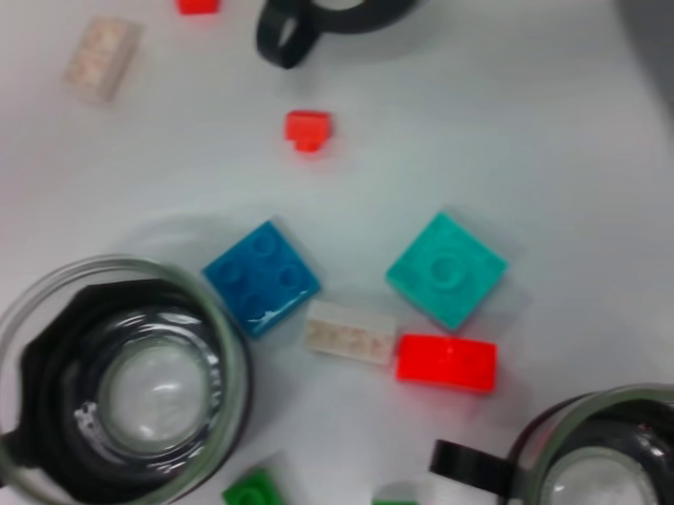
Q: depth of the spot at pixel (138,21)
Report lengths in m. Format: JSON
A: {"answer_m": 0.278}
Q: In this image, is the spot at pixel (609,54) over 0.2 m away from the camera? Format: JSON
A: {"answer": true}
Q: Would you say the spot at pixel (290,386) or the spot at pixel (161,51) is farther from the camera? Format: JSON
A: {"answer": "spot at pixel (161,51)"}
